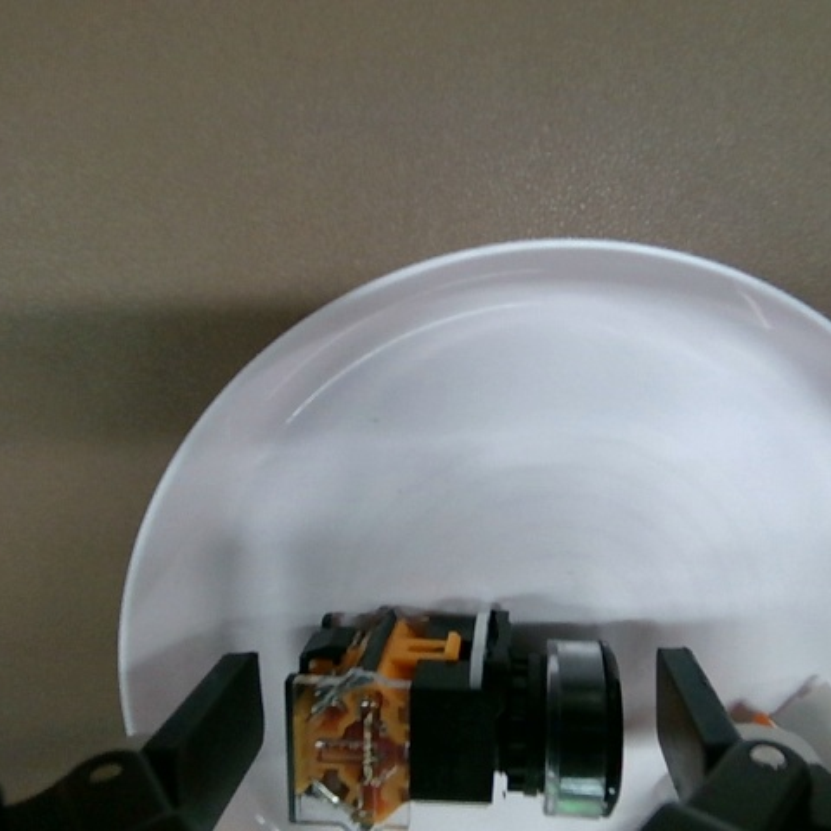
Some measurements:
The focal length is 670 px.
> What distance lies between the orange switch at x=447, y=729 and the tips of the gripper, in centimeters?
3.4cm
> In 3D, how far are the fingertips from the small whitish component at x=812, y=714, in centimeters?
8.5cm
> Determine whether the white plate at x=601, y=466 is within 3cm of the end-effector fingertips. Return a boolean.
false
